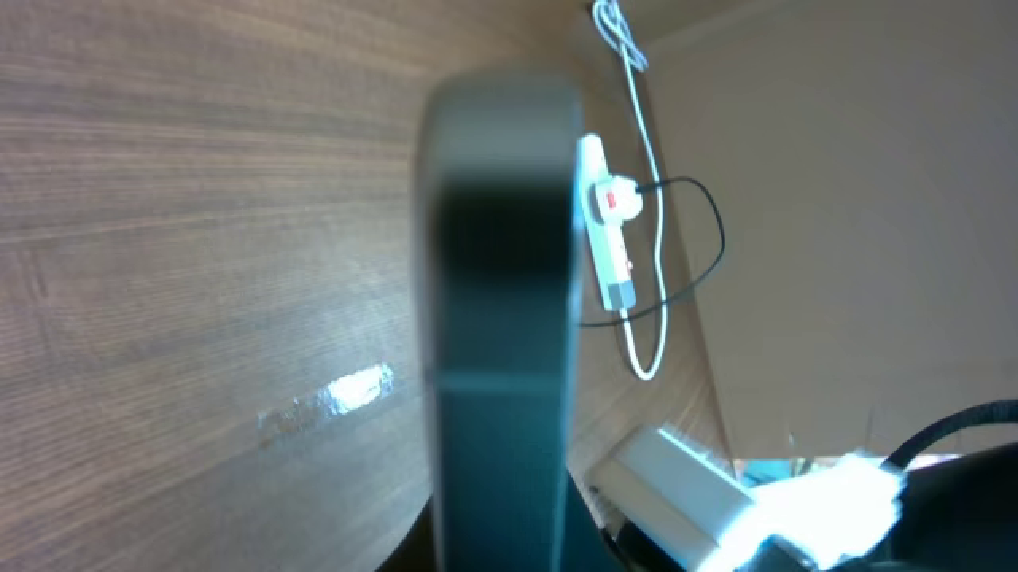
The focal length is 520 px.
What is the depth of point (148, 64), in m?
0.230
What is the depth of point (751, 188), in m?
0.838
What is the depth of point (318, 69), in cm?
31.0
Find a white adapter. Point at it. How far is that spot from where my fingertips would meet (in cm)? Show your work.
Where the fingertips would meet: pixel (505, 469), depth ~ 9.5 cm
White adapter: pixel (610, 197), depth ~ 55.5 cm
Ahead = object depth - fingertip depth = 55.5 - 9.5 = 46.0 cm
Right of the fingertips ~ 10.8 cm
Down from the fingertips ~ -13.0 cm
Straight-line distance = sqrt(ahead**2 + right**2 + down**2) = sqrt(46.0**2 + 10.8**2 + (-13.0)**2) = 49.0 cm
